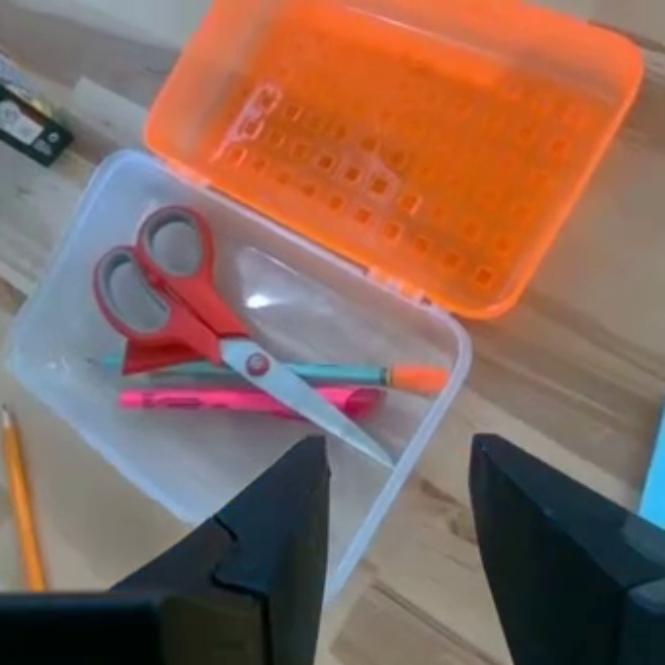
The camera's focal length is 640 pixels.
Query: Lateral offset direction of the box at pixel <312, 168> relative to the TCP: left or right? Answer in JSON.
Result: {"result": "left"}
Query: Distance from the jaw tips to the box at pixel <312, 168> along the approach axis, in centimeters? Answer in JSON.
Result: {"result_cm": 24.6}
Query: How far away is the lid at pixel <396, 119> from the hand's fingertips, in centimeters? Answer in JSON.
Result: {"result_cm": 25.2}
